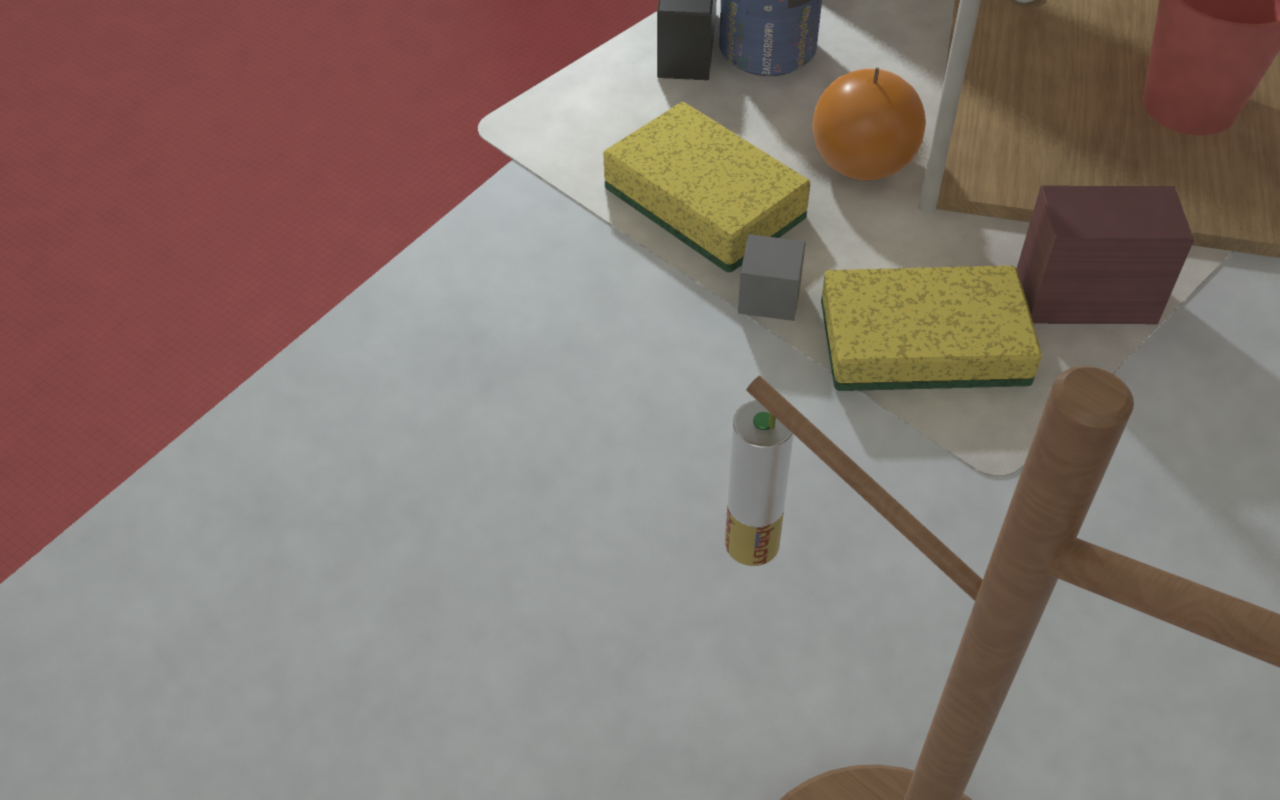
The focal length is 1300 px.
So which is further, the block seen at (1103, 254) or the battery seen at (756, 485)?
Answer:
the block
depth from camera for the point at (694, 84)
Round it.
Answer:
~91 centimeters
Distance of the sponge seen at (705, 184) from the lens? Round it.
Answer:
~80 centimeters
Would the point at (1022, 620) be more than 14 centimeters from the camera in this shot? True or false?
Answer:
true
